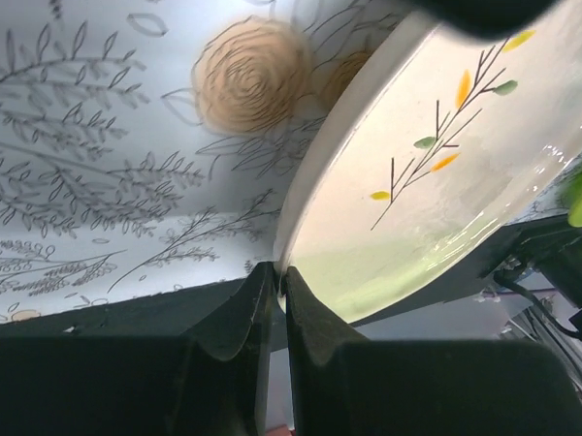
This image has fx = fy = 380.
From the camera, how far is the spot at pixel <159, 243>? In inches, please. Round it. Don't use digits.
six inches

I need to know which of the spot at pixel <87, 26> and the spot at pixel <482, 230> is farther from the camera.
the spot at pixel <482, 230>

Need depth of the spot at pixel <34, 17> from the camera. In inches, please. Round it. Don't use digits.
three inches

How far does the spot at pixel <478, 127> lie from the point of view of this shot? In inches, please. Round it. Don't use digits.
six inches

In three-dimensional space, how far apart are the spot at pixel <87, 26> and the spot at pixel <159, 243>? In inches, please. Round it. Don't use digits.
four inches

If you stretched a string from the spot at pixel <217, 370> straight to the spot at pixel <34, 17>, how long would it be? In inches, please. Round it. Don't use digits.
four inches

